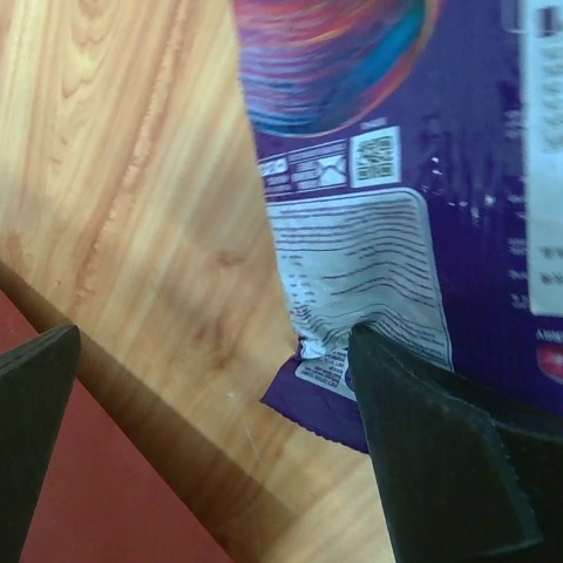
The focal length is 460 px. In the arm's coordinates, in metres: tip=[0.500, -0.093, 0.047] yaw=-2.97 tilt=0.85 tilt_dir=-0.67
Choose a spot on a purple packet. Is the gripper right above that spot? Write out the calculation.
Purple packet: at (412, 167)
Where the gripper would land: (263, 313)
Offset right in the image ≈ 0.055 m
Offset up in the image ≈ 0.056 m
Image right, in the arm's axes = (cos(yaw), sin(yaw)) = (cos(-2.97), sin(-2.97)) = (-0.985, -0.171)
Image up, in the arm's axes = (-sin(yaw), cos(yaw)) = (0.171, -0.985)
Move = offset right × image right + offset up × image up = 0.055 × (-0.985, -0.171) + 0.056 × (0.171, -0.985) = (-0.045, -0.065) m
New position = tip + move = (0.500, -0.093) + (-0.045, -0.065) = (0.455, -0.158) m
Distance to move = √((-0.045)² + (-0.065)²) = 0.079 m
Lined up (within 0.02 m)? 0.079 ≥ 0.02, so no
